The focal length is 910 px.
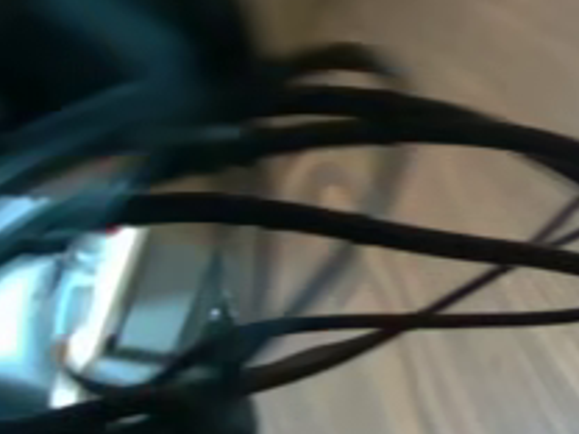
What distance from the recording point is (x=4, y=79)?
0.178m

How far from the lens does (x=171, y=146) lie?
153 millimetres

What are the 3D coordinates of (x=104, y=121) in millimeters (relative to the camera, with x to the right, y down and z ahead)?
(-32, -17, 164)

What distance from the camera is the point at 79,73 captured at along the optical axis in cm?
17.0

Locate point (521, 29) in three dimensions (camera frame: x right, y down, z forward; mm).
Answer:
(130, -105, 489)

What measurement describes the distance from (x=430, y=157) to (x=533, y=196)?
0.128 metres

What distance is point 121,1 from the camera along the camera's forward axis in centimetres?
14.5

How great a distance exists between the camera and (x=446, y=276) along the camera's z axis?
50.3 centimetres

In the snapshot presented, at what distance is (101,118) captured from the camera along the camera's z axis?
0.165m

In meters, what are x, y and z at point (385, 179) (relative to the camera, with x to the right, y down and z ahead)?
(0.068, -0.026, 0.620)

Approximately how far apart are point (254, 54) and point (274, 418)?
586mm

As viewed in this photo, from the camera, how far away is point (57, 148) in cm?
16.9

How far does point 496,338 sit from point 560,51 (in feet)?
0.490

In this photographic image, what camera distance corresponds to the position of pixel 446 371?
47.9 centimetres

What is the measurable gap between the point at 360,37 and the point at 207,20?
0.604 m

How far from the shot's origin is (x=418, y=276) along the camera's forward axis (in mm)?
534
